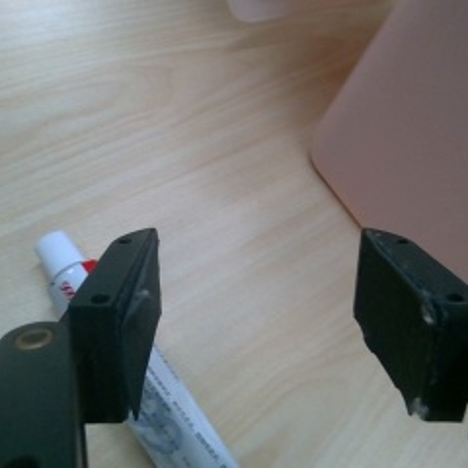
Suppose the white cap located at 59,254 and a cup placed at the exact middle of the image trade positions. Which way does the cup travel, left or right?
left
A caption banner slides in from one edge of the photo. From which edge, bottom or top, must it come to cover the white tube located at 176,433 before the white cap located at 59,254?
bottom
